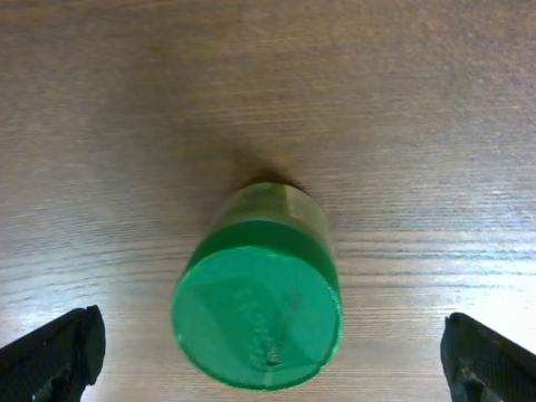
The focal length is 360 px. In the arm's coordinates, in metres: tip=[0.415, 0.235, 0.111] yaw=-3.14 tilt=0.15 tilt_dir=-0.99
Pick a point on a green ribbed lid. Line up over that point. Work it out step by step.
Green ribbed lid: pixel (256, 302)
Where the gripper would land: (271, 268)
Offset right in the picture ≈ -0.005 m
Offset up in the picture ≈ -0.013 m
Picture right, in the arm's axes = (cos(yaw), sin(yaw)) = (cos(-3.14), sin(-3.14)) = (-1.000, -0.002)
Picture up, in the arm's axes = (-sin(yaw), cos(yaw)) = (0.002, -1.000)
Move = offset right × picture right + offset up × picture up = -0.005 × (-1.000, -0.002) + (-0.013) × (0.002, -1.000) = (0.005, 0.013) m
Goal = tip + move = (0.415, 0.235) + (0.005, 0.013) = (0.420, 0.248) m
Length of the move = √(0.005² + 0.013²) = 0.014 m
Lined up already (within 0.02 m)? 0.014 < 0.02, so yes
